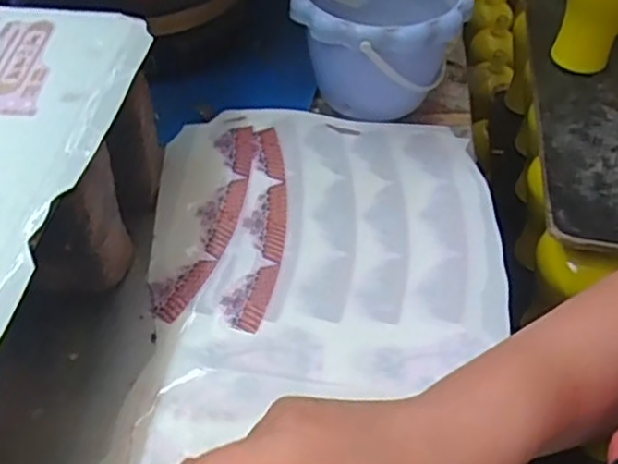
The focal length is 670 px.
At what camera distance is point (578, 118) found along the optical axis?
2.561ft

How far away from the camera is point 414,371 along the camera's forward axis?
0.457m

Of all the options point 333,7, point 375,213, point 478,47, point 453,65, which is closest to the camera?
point 375,213

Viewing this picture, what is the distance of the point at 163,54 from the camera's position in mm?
667

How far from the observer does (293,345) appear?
1.537ft

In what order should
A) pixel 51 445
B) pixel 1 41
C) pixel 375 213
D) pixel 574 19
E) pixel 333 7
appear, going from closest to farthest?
pixel 51 445
pixel 1 41
pixel 375 213
pixel 333 7
pixel 574 19

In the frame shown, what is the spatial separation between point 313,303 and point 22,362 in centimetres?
20.2

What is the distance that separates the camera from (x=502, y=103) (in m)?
1.284

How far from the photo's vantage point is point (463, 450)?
264mm

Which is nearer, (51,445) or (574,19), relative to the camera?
(51,445)

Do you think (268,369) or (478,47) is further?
(478,47)

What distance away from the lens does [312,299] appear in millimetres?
498

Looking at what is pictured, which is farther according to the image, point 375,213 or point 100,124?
point 375,213

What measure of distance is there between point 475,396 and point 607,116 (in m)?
0.615

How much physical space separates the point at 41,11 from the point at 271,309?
28.1cm

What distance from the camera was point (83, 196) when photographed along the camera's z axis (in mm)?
421

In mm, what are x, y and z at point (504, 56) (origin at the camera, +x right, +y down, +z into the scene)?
(432, -386, 1475)

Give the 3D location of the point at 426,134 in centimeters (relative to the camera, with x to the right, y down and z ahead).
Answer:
(11.1, -9.2, 63.2)

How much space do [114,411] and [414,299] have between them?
224mm

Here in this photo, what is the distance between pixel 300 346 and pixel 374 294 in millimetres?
73

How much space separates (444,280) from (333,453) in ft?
0.919

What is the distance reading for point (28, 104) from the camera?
1.450ft

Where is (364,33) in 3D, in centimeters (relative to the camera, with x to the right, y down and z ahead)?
(4.5, -16.1, 54.9)
